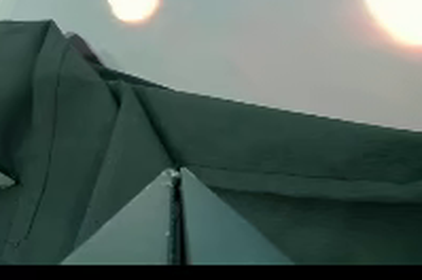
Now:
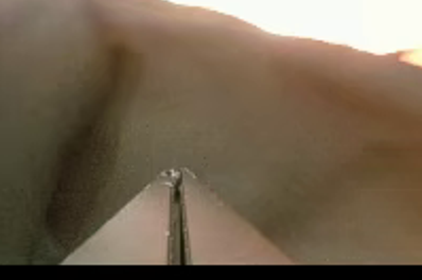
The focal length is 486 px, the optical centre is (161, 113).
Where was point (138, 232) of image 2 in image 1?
moved
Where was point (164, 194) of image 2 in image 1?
moved
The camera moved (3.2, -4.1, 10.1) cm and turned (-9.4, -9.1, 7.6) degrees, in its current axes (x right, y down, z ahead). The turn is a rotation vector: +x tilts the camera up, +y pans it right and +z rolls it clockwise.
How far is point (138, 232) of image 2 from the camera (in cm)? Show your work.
Same point in image 1: it moved, so can't triangulate
Estimated depth: about 13.8 cm
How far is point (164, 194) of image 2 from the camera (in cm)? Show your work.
Same point in image 1: it moved, so can't triangulate
Estimated depth: about 16.8 cm
